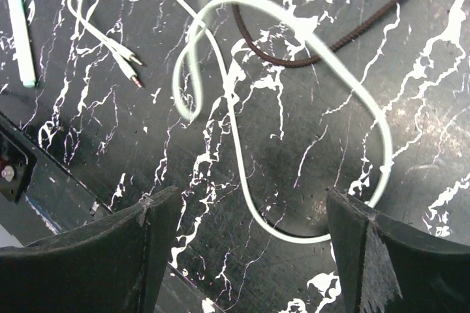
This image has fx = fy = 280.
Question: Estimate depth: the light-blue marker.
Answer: 13.3 inches

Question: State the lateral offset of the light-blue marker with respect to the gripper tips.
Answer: 11.0 inches to the left

